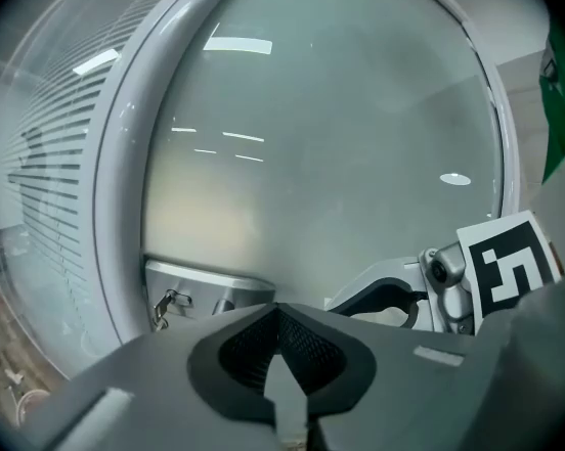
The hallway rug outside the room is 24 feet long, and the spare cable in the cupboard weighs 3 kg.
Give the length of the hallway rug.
24 feet
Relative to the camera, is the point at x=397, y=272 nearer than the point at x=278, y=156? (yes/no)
yes
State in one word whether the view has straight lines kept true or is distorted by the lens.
Distorted
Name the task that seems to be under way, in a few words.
Possibly opening a glass door
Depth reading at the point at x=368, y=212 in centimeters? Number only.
18.9
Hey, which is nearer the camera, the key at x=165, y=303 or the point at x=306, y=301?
key at x=165, y=303
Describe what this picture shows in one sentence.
A dark-jawed gripper faces a frosted glass panel in a pale frame, with a metal lock fitting at the lower left and a black-and-white square marker at the right.
